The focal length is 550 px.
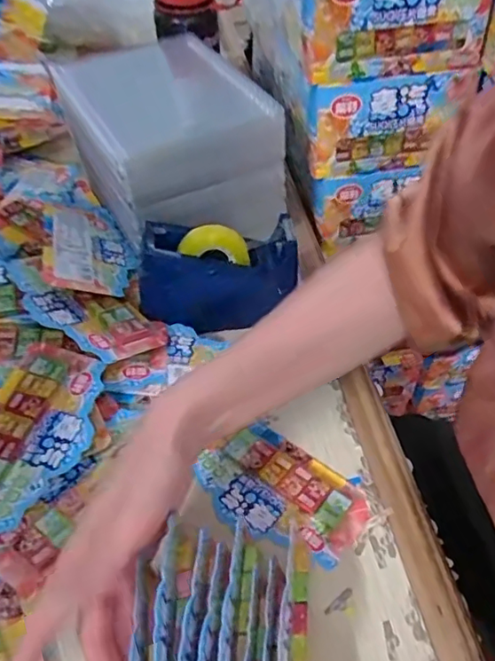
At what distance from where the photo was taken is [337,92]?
49.3 centimetres

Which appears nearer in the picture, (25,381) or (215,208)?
(25,381)

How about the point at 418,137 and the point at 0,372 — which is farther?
the point at 418,137

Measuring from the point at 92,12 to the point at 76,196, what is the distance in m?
0.351

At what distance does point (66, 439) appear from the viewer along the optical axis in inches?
15.80

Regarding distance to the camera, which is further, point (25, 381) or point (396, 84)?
point (396, 84)

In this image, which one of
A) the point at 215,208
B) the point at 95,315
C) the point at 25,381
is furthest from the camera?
the point at 215,208

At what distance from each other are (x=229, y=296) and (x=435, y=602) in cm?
28.7

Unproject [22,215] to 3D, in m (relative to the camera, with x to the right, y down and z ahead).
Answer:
(-0.219, -0.110, 0.576)

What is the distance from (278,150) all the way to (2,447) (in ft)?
1.091

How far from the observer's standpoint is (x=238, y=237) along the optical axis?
45.9cm

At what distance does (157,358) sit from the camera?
46.9cm

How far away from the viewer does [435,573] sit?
32.8 cm

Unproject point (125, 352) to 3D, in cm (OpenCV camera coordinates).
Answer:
(-9.5, 1.9, 44.3)

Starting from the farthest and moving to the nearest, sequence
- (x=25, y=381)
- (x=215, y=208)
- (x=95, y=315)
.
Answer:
(x=215, y=208) > (x=95, y=315) > (x=25, y=381)

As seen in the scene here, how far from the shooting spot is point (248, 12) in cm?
73.1

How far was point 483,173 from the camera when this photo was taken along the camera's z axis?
11.21 inches

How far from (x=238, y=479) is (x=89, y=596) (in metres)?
0.147

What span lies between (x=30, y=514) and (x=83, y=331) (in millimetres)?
148

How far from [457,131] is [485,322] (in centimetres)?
11.5

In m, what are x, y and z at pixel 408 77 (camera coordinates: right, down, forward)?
(0.141, -0.217, 0.494)

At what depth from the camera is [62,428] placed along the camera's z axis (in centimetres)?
40.6

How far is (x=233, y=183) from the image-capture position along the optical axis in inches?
20.08
